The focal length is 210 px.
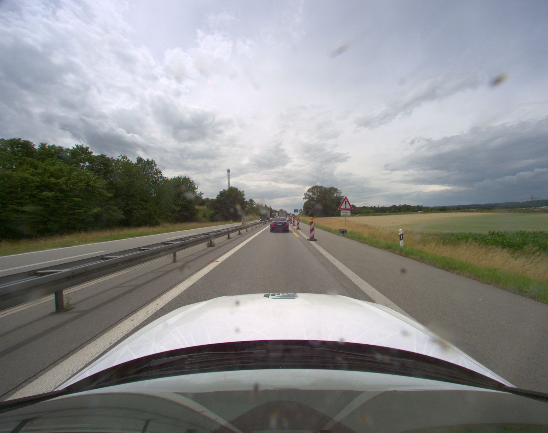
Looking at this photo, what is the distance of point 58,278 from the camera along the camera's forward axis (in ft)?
11.1

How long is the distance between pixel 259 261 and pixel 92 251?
35.0 ft

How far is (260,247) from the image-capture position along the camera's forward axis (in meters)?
10.4

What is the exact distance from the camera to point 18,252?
11.6 metres

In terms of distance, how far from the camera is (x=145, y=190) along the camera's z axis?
4521 centimetres

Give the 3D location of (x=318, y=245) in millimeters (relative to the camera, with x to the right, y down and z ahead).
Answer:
(2065, 1539, 10501)

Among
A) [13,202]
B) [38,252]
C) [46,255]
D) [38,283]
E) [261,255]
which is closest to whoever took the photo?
[38,283]

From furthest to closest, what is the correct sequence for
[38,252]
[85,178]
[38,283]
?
[85,178]
[38,252]
[38,283]

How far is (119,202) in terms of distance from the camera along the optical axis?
3929cm

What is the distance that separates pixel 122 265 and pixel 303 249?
21.7ft

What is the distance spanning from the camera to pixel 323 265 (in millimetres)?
6421

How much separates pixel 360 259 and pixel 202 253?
6706 millimetres

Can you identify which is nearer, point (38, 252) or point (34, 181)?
point (38, 252)

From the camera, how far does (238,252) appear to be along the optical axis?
8819 mm

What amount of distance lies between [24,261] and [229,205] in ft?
223

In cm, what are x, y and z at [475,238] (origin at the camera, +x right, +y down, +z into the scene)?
(1906, 220, 1976)

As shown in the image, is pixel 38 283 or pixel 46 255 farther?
pixel 46 255

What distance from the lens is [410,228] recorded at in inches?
1379

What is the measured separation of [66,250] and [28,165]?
30954mm

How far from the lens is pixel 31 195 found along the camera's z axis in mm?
26504

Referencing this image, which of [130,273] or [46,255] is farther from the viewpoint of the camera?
[46,255]

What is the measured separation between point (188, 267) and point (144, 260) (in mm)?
1214

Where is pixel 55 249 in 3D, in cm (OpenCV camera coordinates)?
(-1346, 206, 1243)
